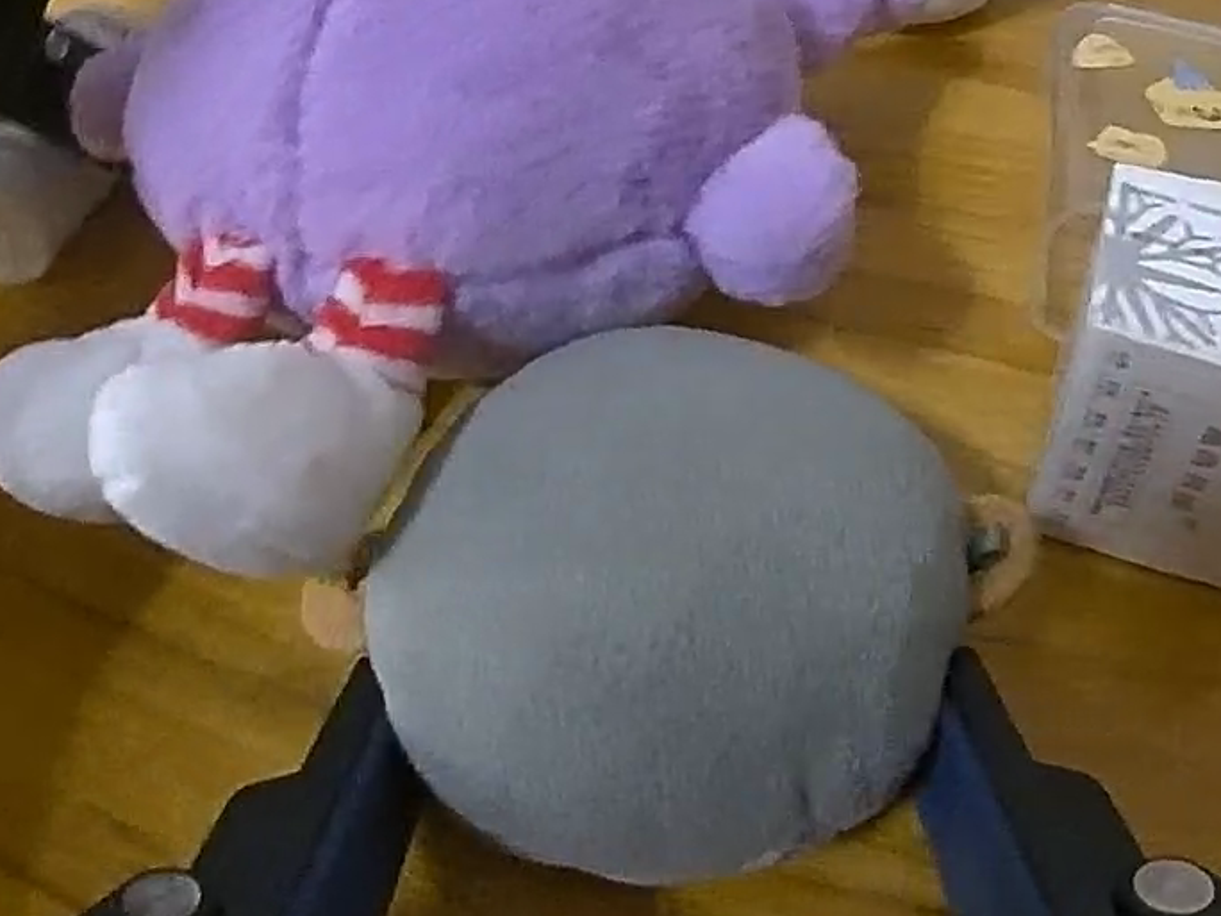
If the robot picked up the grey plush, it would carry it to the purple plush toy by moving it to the left in the frame.
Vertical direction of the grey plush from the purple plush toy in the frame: down
